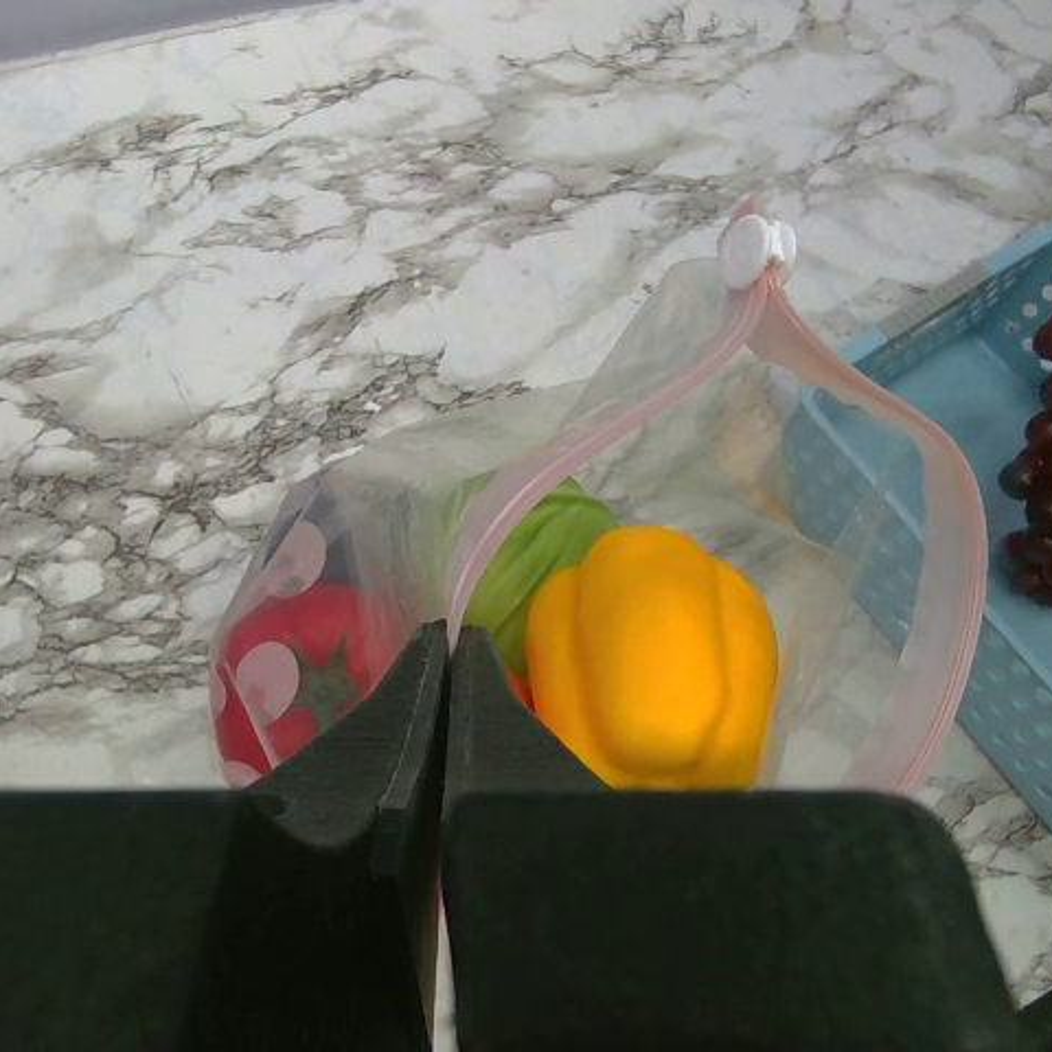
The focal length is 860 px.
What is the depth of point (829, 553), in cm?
45.2
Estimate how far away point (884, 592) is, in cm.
43.2
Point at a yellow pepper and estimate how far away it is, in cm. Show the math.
Pixel: (649, 636)
Endpoints: (529, 657), (779, 657)
Span in the image = 779 - 529 = 250 px
Real span ~ 7.6 cm
Distance from the camera = focal length * real span / span in the image = 860 * 7.6 / 250 = 26.1 cm
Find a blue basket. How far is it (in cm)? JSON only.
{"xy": [1024, 695], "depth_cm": 38.0}
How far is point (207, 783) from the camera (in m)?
0.388
